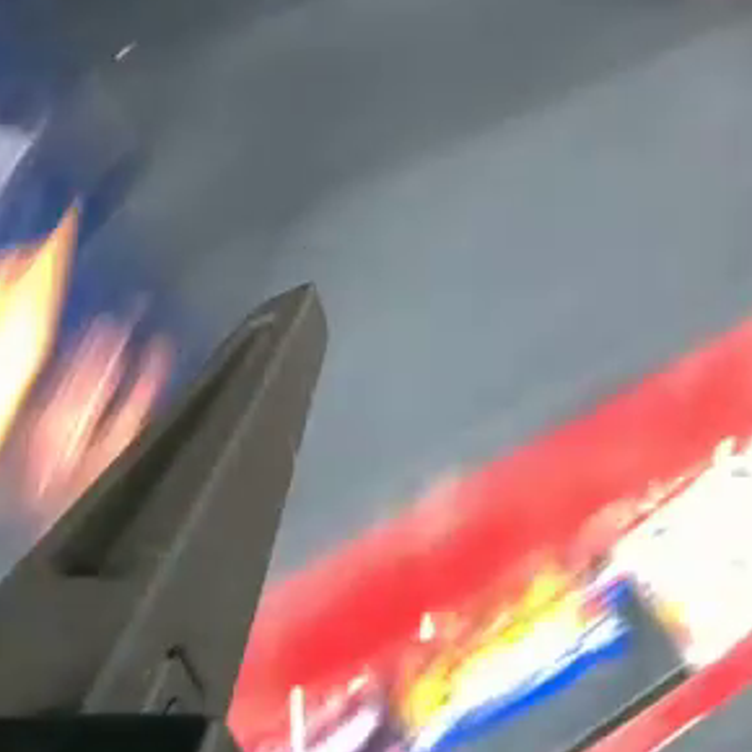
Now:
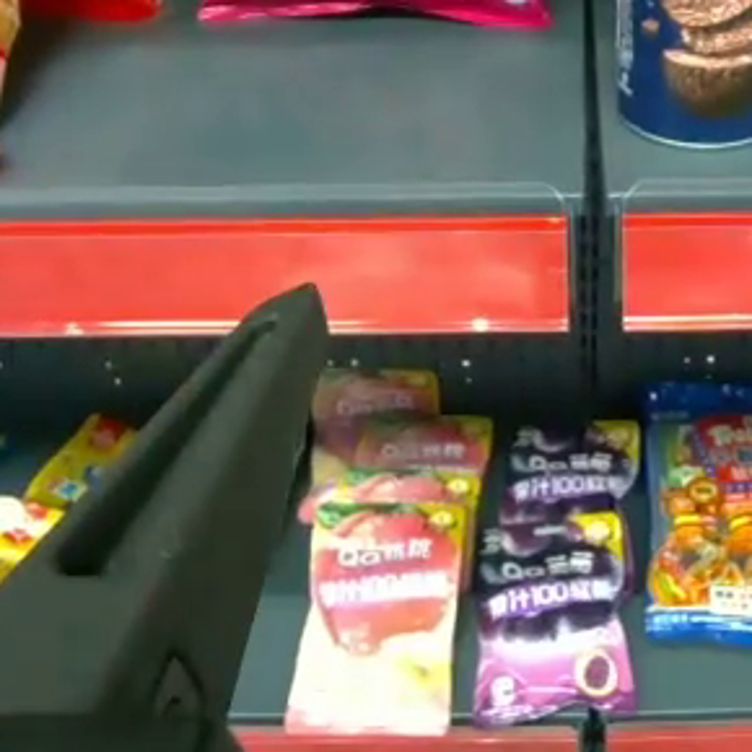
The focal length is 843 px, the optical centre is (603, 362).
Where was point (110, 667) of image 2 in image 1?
on the gripper
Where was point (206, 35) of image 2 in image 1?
out of view
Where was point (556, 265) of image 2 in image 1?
hidden
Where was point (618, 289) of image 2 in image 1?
hidden
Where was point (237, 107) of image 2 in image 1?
out of view
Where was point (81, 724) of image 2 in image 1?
on the gripper
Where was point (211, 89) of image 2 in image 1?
out of view
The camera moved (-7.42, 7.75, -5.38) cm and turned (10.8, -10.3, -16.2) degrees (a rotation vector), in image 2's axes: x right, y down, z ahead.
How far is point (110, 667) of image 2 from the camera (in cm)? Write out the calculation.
Same point in image 1: it moves with the camera, so can't triangulate
Estimated depth ~ 6.6 cm
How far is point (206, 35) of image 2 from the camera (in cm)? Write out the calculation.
Same point in image 1: out of view, so can't triangulate
Estimated depth ~ 39.9 cm
